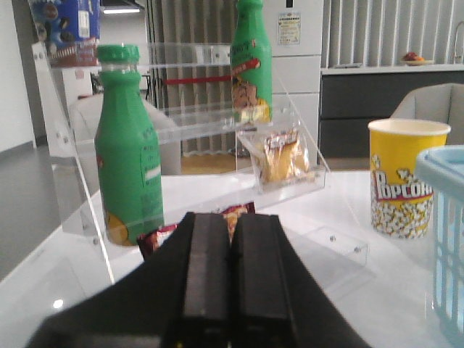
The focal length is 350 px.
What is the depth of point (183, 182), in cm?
90.9
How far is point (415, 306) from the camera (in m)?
0.431
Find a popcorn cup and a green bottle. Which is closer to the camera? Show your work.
Popcorn cup: at (400, 197), depth ≈ 56.7 cm
Green bottle: at (126, 138), depth ≈ 36.3 cm
Compare the depths: 36.3 < 56.7
Closer: green bottle
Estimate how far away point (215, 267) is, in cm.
8.6
